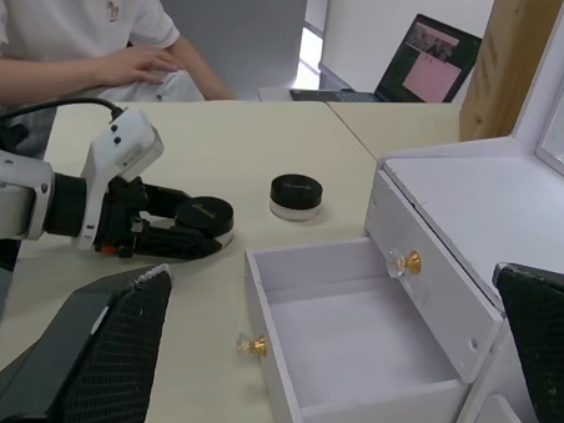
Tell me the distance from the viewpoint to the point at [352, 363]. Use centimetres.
32.4
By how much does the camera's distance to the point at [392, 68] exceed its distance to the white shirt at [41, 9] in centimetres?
35.9
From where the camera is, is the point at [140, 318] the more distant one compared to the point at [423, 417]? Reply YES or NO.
NO
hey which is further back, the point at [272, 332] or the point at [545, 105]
point at [545, 105]
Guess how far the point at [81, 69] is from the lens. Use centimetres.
87.2
